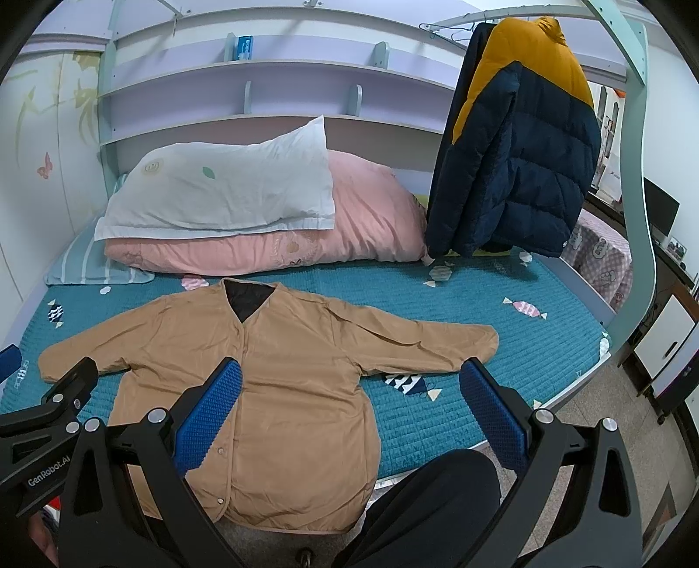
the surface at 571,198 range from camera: 57.2 centimetres.
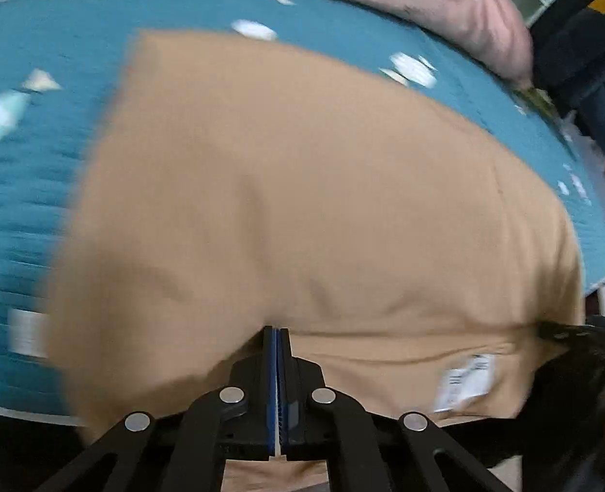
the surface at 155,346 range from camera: 10.0 centimetres.
